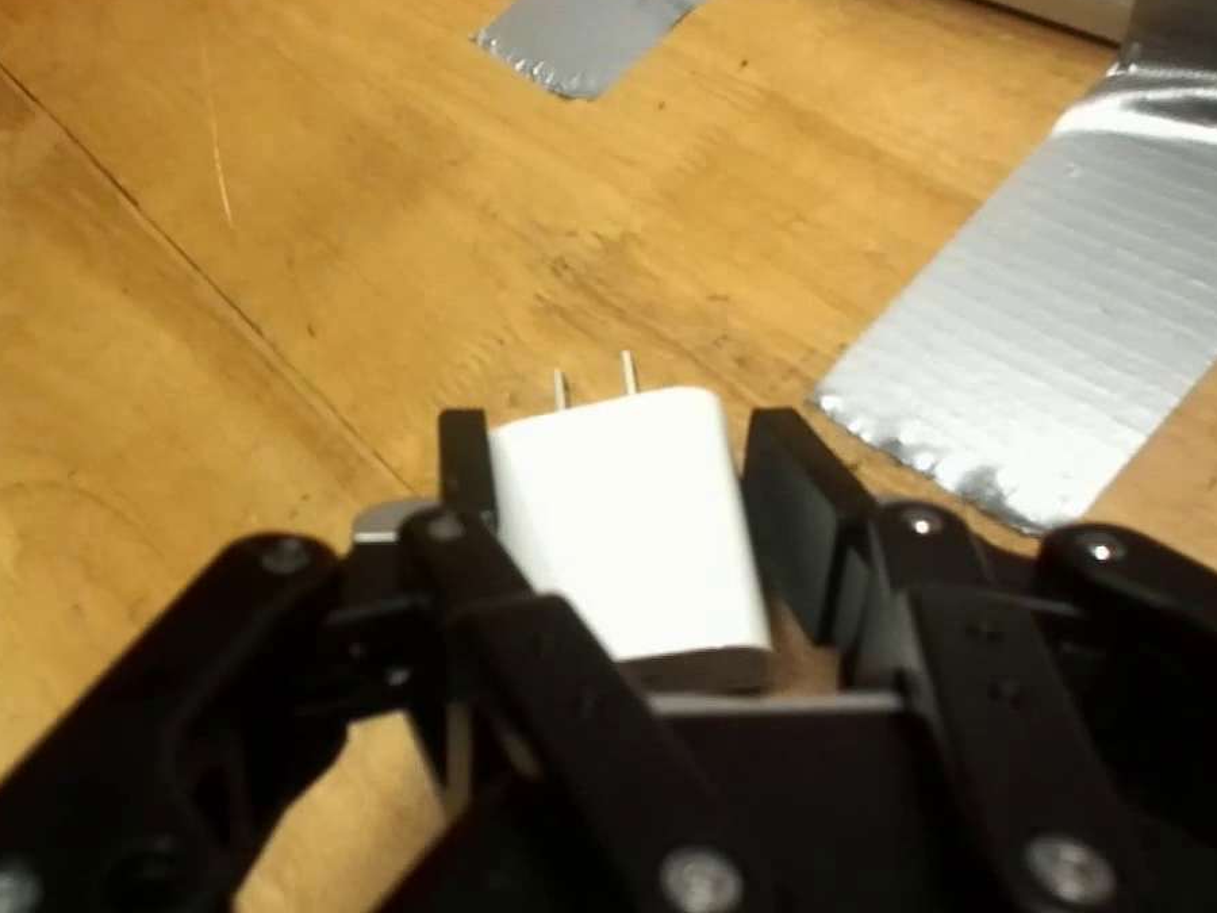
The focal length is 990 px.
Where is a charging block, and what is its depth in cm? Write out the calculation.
Pixel: (629, 522)
Endpoints: (596, 403), (650, 659)
Apparent span = sqrt((650 - 596)^2 + (659 - 403)^2) = 262 px
Physical span ≈ 4.3 cm
Distance from the camera = focal length * physical span / apparent span = 990 * 4.3 / 262 = 16.2 cm
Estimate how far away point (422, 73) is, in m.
0.281
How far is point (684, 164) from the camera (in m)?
0.231
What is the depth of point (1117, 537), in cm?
12.0
